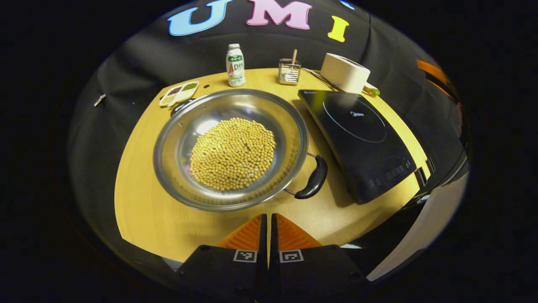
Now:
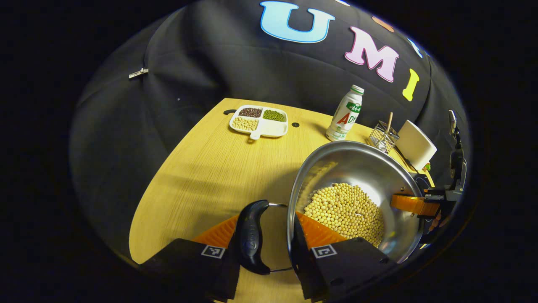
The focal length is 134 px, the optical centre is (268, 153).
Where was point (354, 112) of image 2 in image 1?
[235, 61]
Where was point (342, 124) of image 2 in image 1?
[232, 72]
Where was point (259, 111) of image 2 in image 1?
[180, 88]
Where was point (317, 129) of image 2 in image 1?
[224, 83]
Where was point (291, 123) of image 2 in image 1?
[203, 86]
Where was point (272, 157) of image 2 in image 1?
hidden
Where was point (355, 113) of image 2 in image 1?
[237, 62]
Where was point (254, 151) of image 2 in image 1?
hidden
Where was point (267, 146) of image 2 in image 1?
hidden
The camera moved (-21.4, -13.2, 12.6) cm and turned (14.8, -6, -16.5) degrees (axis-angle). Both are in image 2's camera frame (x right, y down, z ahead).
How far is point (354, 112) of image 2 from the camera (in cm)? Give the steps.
Match in image 1: (235, 61)
Lens distortion: too large to triangulate
Depth: about 29.4 cm
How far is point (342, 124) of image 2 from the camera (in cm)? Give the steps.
Match in image 1: (232, 72)
Lens distortion: too large to triangulate
Depth: about 33.2 cm
